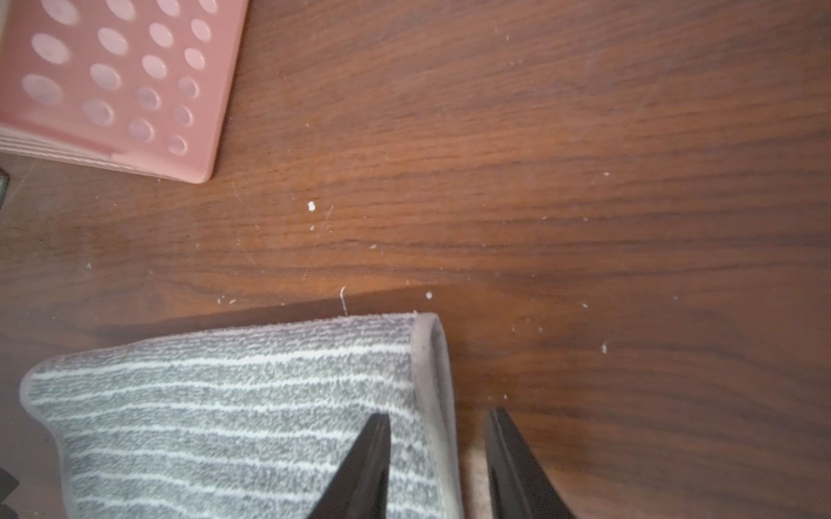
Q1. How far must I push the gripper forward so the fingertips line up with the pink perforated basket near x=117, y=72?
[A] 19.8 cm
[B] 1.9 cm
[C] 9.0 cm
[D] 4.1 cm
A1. [C]

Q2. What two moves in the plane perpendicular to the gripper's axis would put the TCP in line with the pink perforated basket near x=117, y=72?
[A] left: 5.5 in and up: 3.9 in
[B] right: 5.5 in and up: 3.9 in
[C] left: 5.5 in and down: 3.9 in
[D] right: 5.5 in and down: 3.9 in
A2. [A]

